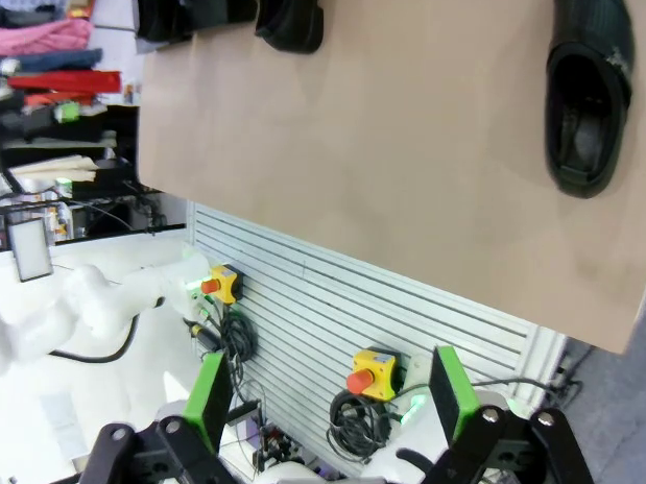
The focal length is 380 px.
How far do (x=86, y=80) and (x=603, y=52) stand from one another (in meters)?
2.20

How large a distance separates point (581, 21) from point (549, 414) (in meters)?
0.34

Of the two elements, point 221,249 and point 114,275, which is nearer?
point 221,249

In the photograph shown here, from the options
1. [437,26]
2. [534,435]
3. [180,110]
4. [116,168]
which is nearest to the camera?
[534,435]

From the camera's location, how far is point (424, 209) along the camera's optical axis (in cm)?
46.0

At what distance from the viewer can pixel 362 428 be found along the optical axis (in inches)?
28.49

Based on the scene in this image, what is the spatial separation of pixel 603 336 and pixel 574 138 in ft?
0.71

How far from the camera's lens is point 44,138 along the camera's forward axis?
5.156ft

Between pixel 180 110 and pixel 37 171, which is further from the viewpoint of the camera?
pixel 37 171

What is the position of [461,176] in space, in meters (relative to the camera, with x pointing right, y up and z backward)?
(0.163, 0.077, -0.421)

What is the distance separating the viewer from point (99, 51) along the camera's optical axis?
5.366 feet

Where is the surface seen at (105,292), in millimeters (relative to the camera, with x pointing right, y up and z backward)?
(-536, -122, -823)

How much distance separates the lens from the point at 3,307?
917mm

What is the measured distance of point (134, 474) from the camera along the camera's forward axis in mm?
86

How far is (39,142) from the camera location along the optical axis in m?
1.56

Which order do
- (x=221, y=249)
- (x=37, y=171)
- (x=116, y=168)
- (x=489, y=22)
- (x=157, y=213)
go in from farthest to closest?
(x=157, y=213)
(x=116, y=168)
(x=37, y=171)
(x=221, y=249)
(x=489, y=22)

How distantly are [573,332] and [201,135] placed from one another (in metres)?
0.77

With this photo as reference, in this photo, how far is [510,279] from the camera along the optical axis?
15.62 inches

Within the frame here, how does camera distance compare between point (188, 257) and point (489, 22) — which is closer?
point (489, 22)

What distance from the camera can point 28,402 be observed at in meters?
1.23

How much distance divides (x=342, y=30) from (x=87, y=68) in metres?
1.88

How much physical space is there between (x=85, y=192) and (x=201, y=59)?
2437mm

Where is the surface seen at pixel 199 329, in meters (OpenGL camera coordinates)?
(-0.393, -0.276, -1.140)
